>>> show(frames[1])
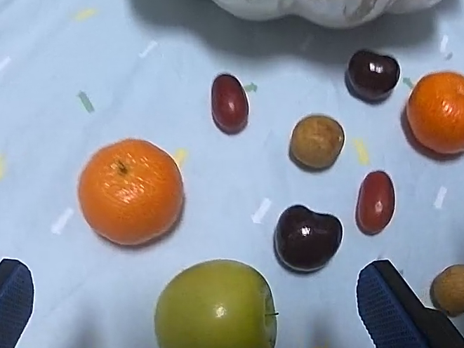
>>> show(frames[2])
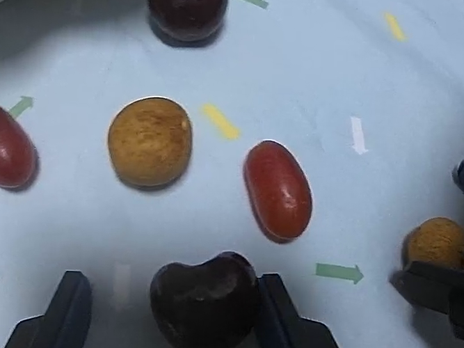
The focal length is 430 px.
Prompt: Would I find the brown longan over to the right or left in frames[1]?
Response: right

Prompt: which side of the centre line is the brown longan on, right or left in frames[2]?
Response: left

